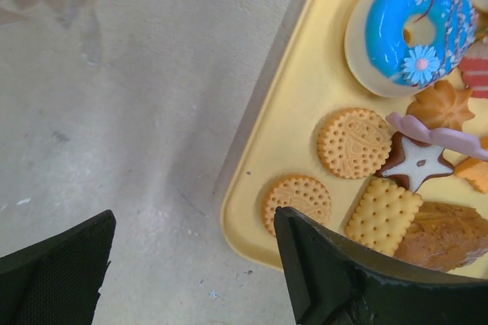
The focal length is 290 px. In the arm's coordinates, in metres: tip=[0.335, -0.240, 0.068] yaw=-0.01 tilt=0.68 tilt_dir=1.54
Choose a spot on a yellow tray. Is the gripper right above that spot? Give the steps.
Yellow tray: at (314, 88)
Where the gripper would land: (201, 189)
Offset right in the picture ~ 0.074 m
Offset up in the picture ~ 0.069 m
Picture right, in the arm's axes = (cos(yaw), sin(yaw)) = (cos(-0.01), sin(-0.01)) = (1.000, -0.010)
Picture up, in the arm's axes = (-sin(yaw), cos(yaw)) = (0.010, 1.000)
Move = offset right * picture right + offset up * picture up = 0.074 * (1.000, -0.010) + 0.069 * (0.010, 1.000) = (0.075, 0.068) m
Goal = tip + move = (0.335, -0.240) + (0.075, 0.068) = (0.410, -0.172) m
Distance to move = sqrt(0.075**2 + 0.068**2) = 0.101 m
Lined up (within 0.02 m)? 0.101 >= 0.02, so no
